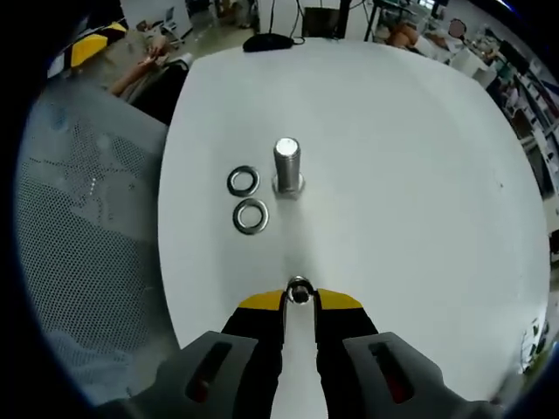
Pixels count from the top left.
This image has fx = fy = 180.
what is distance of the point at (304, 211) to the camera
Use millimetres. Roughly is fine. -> ~185 mm
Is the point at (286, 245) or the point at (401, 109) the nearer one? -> the point at (286, 245)
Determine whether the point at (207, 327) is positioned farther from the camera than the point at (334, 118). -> no
